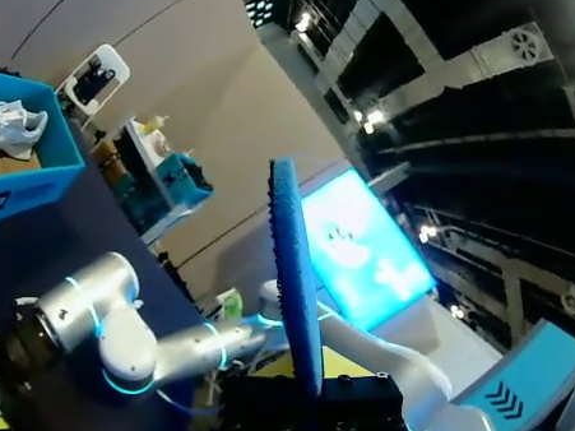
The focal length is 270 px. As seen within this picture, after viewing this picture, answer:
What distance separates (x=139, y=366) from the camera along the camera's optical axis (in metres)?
0.304

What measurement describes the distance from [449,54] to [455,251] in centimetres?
487.8

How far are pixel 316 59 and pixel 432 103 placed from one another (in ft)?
11.787

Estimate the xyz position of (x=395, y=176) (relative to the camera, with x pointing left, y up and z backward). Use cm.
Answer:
(-279.8, 106.6, -661.5)

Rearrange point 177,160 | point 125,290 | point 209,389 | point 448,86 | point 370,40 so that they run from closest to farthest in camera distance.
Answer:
point 125,290, point 177,160, point 209,389, point 448,86, point 370,40

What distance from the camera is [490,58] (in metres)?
2.920

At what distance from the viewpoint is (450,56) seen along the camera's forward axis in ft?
11.893

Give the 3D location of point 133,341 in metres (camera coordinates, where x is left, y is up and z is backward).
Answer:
(0.237, -0.178, -0.324)

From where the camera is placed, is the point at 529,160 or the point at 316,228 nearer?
the point at 316,228

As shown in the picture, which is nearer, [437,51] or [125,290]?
[125,290]

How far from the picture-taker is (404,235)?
5.543ft

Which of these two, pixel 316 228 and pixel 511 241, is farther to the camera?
pixel 511 241

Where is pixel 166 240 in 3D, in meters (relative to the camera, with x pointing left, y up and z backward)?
(1.112, -0.202, -2.291)

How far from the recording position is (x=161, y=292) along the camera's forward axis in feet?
2.621

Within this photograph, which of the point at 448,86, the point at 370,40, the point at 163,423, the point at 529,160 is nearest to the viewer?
the point at 163,423

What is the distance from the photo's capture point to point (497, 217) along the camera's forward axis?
4.550 metres

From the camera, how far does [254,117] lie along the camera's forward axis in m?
2.250

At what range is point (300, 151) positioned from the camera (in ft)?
7.337

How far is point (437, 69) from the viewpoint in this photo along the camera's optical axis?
13.340 feet

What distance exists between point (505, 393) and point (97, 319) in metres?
2.379

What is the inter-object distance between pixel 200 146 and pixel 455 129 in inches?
193.70

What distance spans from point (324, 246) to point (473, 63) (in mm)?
4346

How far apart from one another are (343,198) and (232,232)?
38.60 inches
